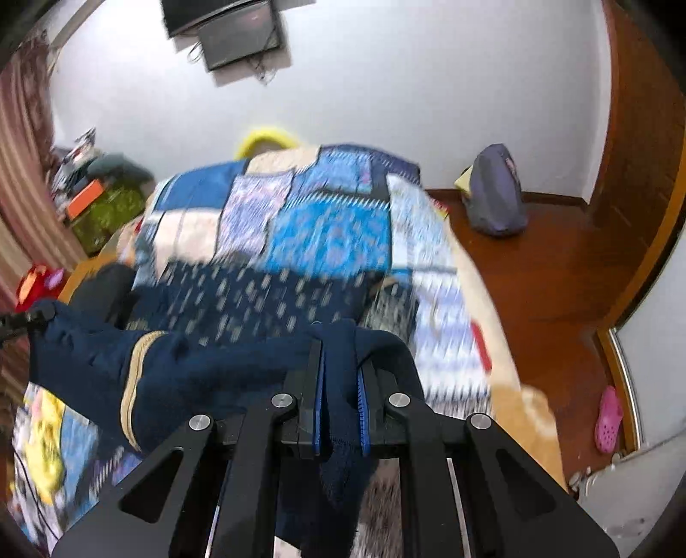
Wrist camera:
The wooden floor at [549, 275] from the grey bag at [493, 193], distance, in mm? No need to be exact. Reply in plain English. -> ~470 mm
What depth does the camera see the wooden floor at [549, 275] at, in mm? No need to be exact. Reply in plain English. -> 917 mm or so.
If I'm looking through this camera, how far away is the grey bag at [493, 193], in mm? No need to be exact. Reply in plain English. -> Around 1046 mm.
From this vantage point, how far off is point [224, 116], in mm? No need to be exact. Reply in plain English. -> 1084 mm.
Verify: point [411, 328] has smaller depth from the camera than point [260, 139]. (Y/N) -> Y.
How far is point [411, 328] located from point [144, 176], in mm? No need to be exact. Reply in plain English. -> Looks like 1753 mm.
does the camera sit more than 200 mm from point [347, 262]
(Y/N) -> Y.
